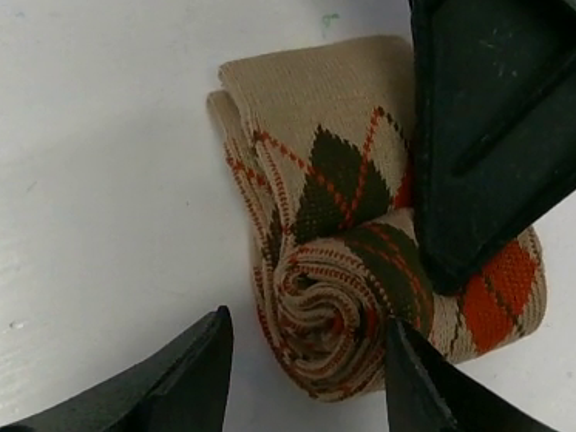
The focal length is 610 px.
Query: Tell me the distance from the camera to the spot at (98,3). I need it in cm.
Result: approximately 18.4 centimeters
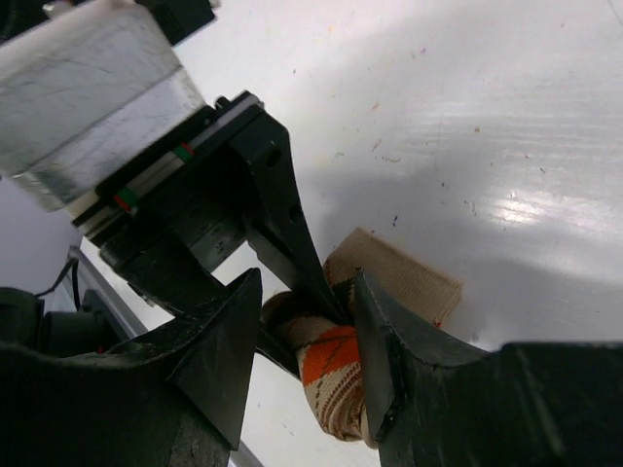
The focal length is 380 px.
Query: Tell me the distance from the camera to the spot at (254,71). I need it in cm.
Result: approximately 36.1 centimeters
